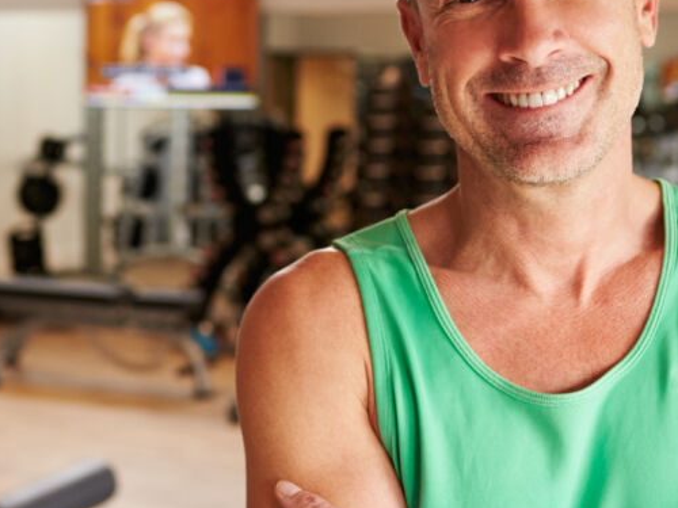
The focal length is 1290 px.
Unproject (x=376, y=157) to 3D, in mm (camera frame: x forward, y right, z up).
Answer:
(6839, 192, 506)

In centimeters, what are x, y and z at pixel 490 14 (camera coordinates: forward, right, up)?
(104, 12, 19)

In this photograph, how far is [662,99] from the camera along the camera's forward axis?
7.34 meters

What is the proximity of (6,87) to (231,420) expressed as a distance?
3475 mm

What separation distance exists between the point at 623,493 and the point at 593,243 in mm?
209

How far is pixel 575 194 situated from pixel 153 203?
22.5ft

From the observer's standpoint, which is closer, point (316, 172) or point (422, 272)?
point (422, 272)

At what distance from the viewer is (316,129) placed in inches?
295

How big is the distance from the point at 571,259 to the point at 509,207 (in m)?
0.07

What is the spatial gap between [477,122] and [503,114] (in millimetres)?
22

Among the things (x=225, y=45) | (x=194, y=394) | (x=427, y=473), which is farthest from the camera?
(x=225, y=45)

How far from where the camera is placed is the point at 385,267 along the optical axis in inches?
43.2

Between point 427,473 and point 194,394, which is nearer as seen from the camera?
point 427,473

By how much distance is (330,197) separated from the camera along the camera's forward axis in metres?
6.59

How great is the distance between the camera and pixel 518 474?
1.03 meters

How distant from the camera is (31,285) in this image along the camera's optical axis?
6.36 meters

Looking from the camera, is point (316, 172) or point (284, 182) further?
point (316, 172)

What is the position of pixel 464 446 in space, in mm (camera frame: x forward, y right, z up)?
(1029, 98, -151)

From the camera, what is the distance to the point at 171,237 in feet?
25.8

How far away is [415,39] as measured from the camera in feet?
3.63

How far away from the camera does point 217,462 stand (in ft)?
16.0

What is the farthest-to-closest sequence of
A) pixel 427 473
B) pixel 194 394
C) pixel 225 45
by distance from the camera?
pixel 225 45 > pixel 194 394 > pixel 427 473

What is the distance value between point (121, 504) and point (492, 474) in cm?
344
